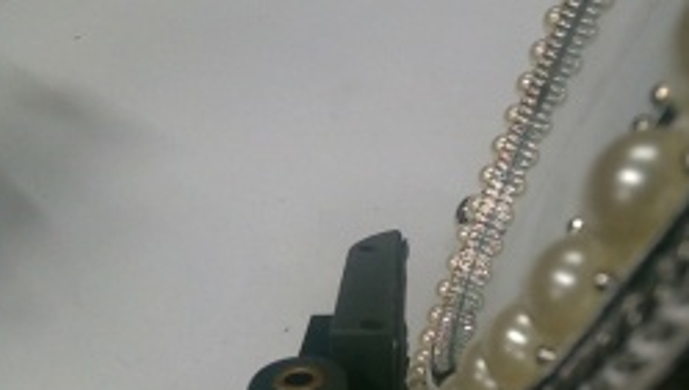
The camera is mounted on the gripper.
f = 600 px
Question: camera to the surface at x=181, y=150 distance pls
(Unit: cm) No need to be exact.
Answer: 24

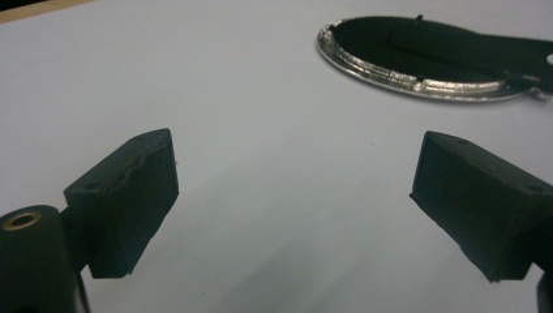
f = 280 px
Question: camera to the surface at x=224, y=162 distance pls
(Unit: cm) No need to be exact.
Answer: 17

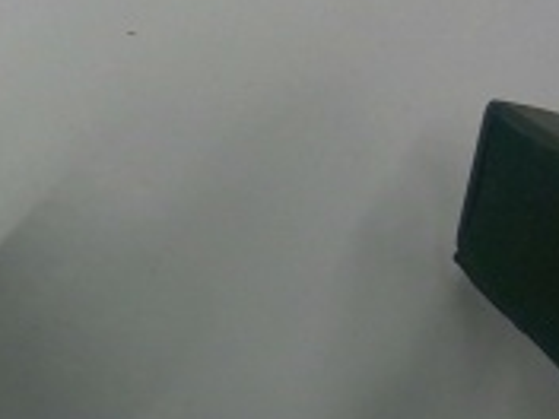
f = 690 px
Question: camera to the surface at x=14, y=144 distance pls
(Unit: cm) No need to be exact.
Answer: 11

